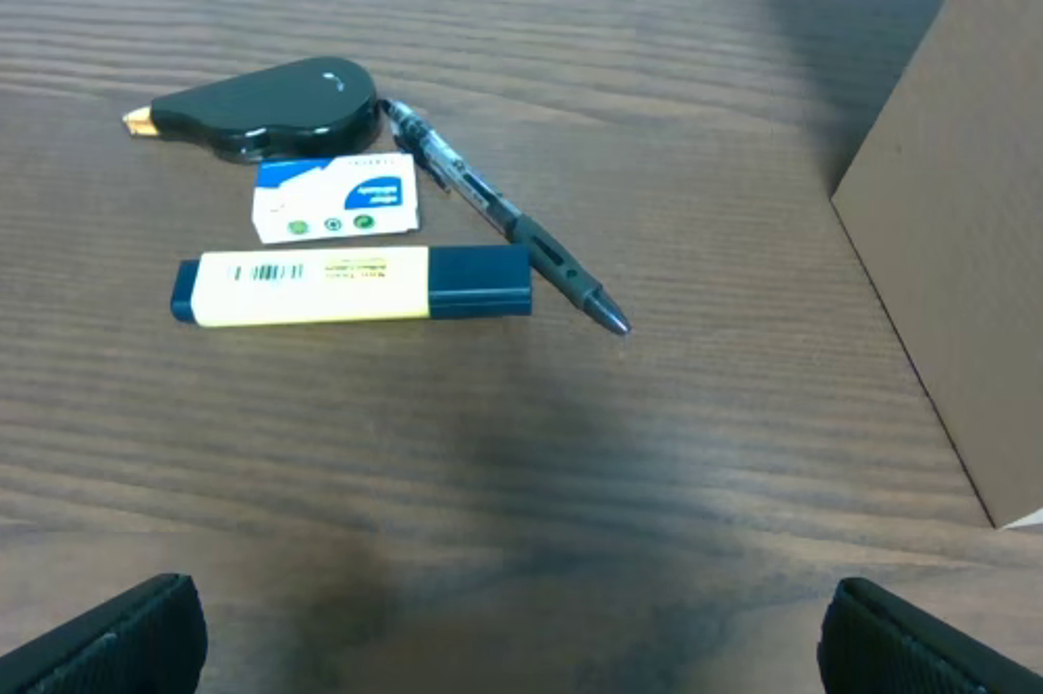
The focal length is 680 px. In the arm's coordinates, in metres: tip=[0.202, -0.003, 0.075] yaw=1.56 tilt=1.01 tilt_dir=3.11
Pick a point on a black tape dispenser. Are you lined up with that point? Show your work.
Black tape dispenser: pixel (273, 109)
Where the gripper would land, going straight down: (492, 692)
Gap right in the image: about -0.087 m
Gap up in the image: about 0.198 m
Image right, in the arm's axes = (cos(yaw), sin(yaw)) = (cos(1.56), sin(1.56)) = (0.011, 1.000)
Image up, in the arm's axes = (-sin(yaw), cos(yaw)) = (-1.000, 0.011)
Move = gap right * image right + gap up * image up = -0.087 * (0.011, 1.000) + 0.198 * (-1.000, 0.011) = (-0.199, -0.085) m
Goal = tip + move = (0.202, -0.003) + (-0.199, -0.085) = (0.003, -0.088) m
Length of the move = sqrt((-0.199)^2 + (-0.085)^2) = 0.216 m
Lined up (within 0.02 m)? 0.216 >= 0.02, so no
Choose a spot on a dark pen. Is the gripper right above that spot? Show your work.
Dark pen: pixel (503, 215)
Where the gripper would land, going straight down: (492, 692)
Gap right in the image: about 0.001 m
Gap up in the image: about 0.155 m
Image right, in the arm's axes = (cos(yaw), sin(yaw)) = (cos(1.56), sin(1.56)) = (0.011, 1.000)
Image up, in the arm's axes = (-sin(yaw), cos(yaw)) = (-1.000, 0.011)
Move = gap right * image right + gap up * image up = 0.001 * (0.011, 1.000) + 0.155 * (-1.000, 0.011) = (-0.155, 0.003) m
Goal = tip + move = (0.202, -0.003) + (-0.155, 0.003) = (0.047, 0.000) m
Length of the move = sqrt((-0.155)^2 + 0.003^2) = 0.155 m
Lined up (within 0.02 m)? 0.155 >= 0.02, so no
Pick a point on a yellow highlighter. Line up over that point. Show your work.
Yellow highlighter: pixel (348, 285)
Where the gripper would land, going straight down: (492, 692)
Gap right in the image: about -0.048 m
Gap up in the image: about 0.116 m
Image right, in the arm's axes = (cos(yaw), sin(yaw)) = (cos(1.56), sin(1.56)) = (0.011, 1.000)
Image up, in the arm's axes = (-sin(yaw), cos(yaw)) = (-1.000, 0.011)
Move = gap right * image right + gap up * image up = -0.048 * (0.011, 1.000) + 0.116 * (-1.000, 0.011) = (-0.117, -0.047) m
Goal = tip + move = (0.202, -0.003) + (-0.117, -0.047) = (0.085, -0.050) m
Length of the move = sqrt((-0.117)^2 + (-0.047)^2) = 0.126 m
Lined up before moving (within 0.02 m)? 0.126 >= 0.02, so no
